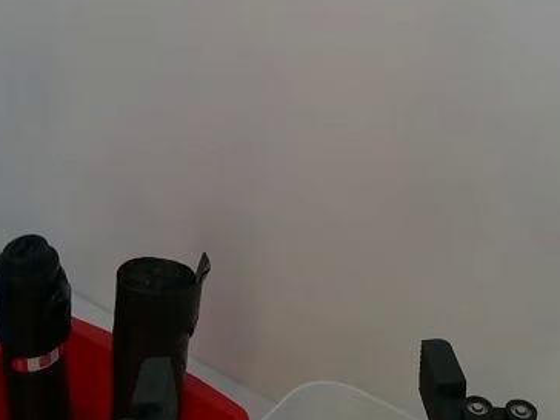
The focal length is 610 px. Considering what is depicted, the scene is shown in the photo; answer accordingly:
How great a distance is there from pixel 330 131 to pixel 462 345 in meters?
0.166

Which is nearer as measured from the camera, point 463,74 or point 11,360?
point 463,74

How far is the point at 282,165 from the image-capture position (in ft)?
1.393

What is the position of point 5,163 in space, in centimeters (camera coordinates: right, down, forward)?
(-26.6, -4.5, 58.4)

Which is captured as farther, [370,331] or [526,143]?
[370,331]

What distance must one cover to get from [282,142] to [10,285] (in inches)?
7.61

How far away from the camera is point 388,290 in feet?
1.365

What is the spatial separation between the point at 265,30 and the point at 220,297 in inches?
8.70

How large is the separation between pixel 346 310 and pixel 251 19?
21.4cm

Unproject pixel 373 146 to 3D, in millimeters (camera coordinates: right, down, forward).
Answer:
(59, -40, 384)

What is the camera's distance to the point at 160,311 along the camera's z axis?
0.344 m

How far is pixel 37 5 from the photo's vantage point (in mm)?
489

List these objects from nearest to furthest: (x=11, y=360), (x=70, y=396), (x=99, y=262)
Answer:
(x=11, y=360)
(x=70, y=396)
(x=99, y=262)

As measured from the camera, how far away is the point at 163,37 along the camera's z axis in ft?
1.433

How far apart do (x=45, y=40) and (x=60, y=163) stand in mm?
109

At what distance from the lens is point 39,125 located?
0.540 meters

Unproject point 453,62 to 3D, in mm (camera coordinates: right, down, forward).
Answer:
(99, -84, 341)

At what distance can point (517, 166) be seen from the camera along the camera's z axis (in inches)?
13.52

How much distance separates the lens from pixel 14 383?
1.260 feet

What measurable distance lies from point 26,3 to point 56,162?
13.8 centimetres

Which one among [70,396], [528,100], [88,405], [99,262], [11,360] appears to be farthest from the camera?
[99,262]

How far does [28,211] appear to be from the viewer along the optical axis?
0.592 m

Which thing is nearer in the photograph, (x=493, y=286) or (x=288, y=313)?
(x=493, y=286)
